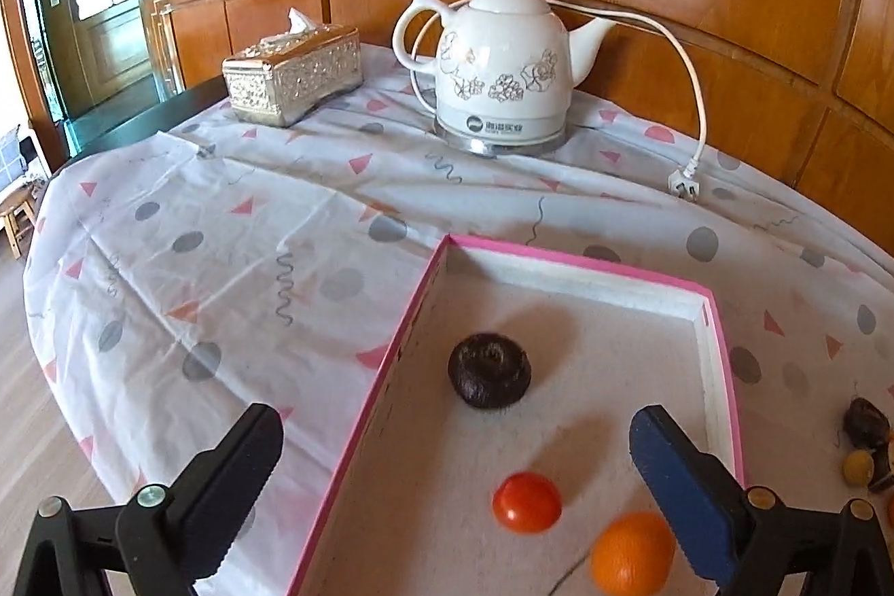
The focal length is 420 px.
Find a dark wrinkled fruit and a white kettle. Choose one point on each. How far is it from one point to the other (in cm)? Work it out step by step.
Dark wrinkled fruit: at (486, 367), depth ≈ 20.2 cm
White kettle: at (509, 66), depth ≈ 34.1 cm
Difference across the image ≈ 24.1 cm
Depth difference = 34.1 - 20.2 = 13.9 cm
Distance = sqrt(difference across the image^2 + depth difference^2) = sqrt(24.1^2 + 13.9^2) = 27.8 cm
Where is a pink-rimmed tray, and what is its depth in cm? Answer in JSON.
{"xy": [411, 590], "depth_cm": 14.3}
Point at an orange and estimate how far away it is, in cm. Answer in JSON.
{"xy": [634, 551], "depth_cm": 12.7}
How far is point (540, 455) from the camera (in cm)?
19.1
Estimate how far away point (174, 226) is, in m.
0.321
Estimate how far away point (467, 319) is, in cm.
25.1
